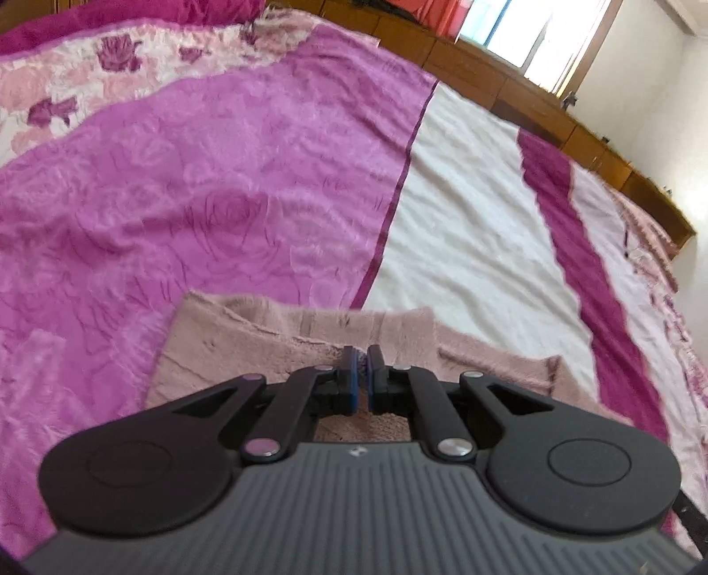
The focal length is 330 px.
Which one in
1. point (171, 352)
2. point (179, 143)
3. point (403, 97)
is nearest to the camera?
point (171, 352)

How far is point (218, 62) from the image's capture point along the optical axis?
57.6 centimetres

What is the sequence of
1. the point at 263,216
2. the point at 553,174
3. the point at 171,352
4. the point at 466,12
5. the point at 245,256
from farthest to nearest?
the point at 466,12, the point at 553,174, the point at 263,216, the point at 245,256, the point at 171,352

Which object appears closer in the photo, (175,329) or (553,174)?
(175,329)

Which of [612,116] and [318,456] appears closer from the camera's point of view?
[318,456]

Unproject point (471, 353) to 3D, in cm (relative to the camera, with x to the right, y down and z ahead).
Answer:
(9.2, 6.7, 25.3)

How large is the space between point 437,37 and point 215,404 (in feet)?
7.560

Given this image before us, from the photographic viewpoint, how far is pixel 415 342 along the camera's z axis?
235mm

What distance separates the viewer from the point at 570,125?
183.6 cm

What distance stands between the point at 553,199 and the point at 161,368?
2.652 feet

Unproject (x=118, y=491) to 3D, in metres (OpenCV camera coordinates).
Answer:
(-0.043, 0.040, 0.037)

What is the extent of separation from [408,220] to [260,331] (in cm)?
23.5

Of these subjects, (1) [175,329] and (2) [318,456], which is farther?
(1) [175,329]

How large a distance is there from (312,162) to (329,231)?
0.457 ft

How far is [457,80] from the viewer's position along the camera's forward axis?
6.022ft

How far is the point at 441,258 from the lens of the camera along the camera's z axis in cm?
34.2

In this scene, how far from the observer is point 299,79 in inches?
24.76

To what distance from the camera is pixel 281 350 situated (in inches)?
7.49

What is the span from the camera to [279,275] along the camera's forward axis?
0.821ft

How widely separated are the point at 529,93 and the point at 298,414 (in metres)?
2.435

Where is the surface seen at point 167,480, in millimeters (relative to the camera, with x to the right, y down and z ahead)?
(-35, 39, 44)

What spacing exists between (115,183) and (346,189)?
0.254 m

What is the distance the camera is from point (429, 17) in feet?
5.649
